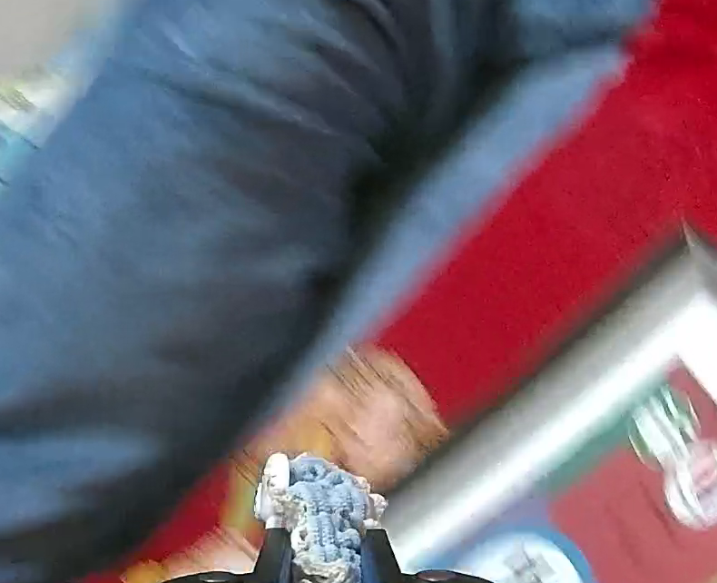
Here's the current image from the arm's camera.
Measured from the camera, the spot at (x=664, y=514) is 0.228 metres away.
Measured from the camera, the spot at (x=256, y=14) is 0.459 metres away.
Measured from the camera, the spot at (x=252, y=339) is 0.526 metres away.
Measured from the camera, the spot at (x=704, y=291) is 0.273 metres away.
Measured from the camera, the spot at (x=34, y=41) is 0.950 metres away.
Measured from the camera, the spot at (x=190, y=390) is 0.508 metres away.
